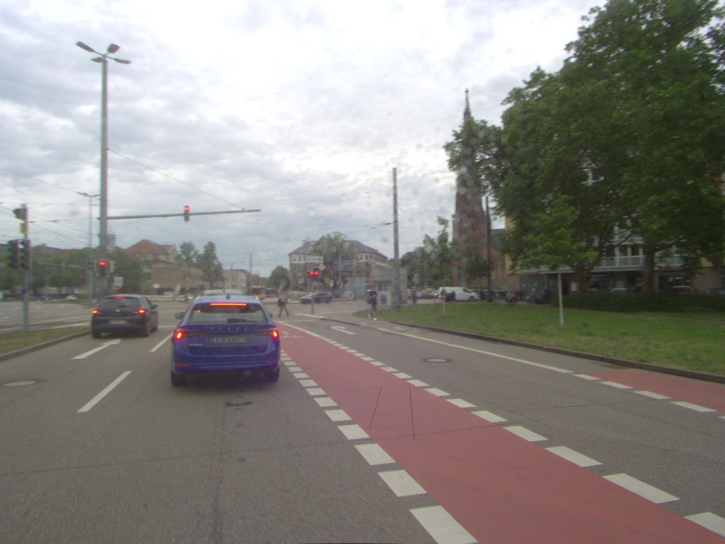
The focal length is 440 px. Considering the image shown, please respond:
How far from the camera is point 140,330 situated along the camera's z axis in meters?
15.0

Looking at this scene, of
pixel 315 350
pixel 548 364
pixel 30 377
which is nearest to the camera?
pixel 30 377

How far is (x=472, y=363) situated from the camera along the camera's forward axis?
9615 millimetres

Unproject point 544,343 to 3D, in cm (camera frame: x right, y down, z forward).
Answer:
(515, 195, 1276)

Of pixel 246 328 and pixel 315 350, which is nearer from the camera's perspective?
pixel 246 328

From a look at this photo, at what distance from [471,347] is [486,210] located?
36142mm

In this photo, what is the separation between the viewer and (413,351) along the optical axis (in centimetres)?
1161

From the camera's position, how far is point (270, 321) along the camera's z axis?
273 inches

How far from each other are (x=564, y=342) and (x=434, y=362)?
5.02m

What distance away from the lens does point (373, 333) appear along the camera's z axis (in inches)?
662

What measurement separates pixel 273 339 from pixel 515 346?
8440 millimetres

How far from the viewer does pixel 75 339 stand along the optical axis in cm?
1367

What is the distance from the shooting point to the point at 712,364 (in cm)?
883

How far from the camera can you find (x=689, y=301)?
92.4 ft

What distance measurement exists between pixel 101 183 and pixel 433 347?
19.7m

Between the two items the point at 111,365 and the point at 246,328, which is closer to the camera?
the point at 246,328

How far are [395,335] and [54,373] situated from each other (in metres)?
10.8

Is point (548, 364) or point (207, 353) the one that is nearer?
point (207, 353)

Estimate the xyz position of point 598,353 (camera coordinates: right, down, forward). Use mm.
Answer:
(5543, 1848, 10598)

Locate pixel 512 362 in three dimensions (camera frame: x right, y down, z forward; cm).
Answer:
(326, 191, 977)

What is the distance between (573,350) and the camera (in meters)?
11.2

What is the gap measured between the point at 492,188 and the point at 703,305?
15987mm

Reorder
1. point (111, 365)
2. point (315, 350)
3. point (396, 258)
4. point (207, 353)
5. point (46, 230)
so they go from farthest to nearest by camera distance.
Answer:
point (396, 258) → point (46, 230) → point (315, 350) → point (111, 365) → point (207, 353)
